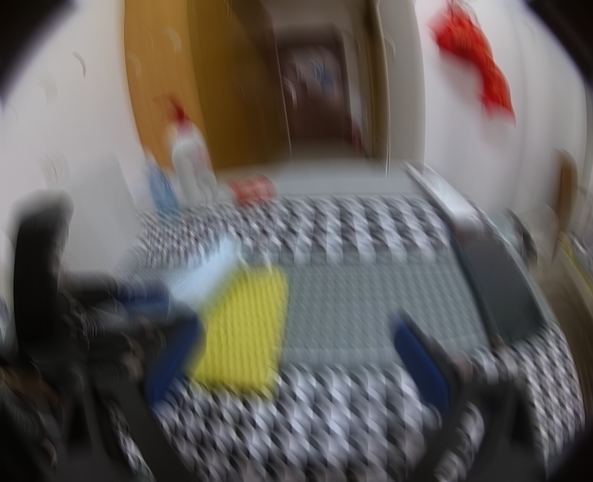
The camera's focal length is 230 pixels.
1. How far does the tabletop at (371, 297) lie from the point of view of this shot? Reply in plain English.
The depth is 18.9 centimetres.
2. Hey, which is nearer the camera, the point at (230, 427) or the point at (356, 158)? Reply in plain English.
The point at (230, 427) is the nearer one.
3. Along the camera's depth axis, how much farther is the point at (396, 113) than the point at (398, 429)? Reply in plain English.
About 118.7 centimetres further away.
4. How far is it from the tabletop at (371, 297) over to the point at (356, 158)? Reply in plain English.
About 308.3 centimetres apart.
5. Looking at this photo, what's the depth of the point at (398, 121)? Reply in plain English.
Around 130.2 centimetres.
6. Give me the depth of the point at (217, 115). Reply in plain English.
The point at (217, 115) sits about 132.5 centimetres away.
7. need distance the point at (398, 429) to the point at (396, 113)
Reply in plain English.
The distance is about 174.2 centimetres.
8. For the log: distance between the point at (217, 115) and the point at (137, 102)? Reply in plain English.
The distance is about 64.4 centimetres.
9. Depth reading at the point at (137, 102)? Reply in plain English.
Somewhere near 103.8 centimetres.
